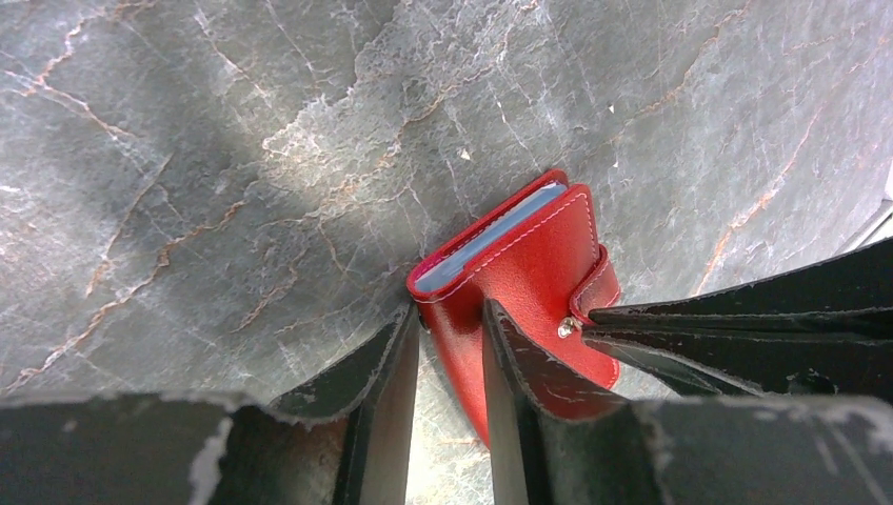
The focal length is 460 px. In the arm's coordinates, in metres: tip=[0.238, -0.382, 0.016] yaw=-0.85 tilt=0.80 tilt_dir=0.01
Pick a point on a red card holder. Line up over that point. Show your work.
Red card holder: at (543, 270)
Spot straight below the gripper: (447, 310)
Offset right in the image ≈ 0.038 m
Offset up in the image ≈ 0.007 m
Image right, in the arm's axes = (cos(yaw), sin(yaw)) = (cos(-0.85), sin(-0.85)) = (0.660, -0.751)
Image up, in the arm's axes = (-sin(yaw), cos(yaw)) = (0.751, 0.660)
Move = offset right · image right + offset up · image up = 0.038 · (0.660, -0.751) + 0.007 · (0.751, 0.660) = (0.030, -0.024) m
New position = tip + move = (0.238, -0.382) + (0.030, -0.024) = (0.268, -0.406) m
Length of the move = √(0.030² + (-0.024)²) = 0.038 m
Already lined up (within 0.02 m)? 0.038 ≥ 0.02, so no
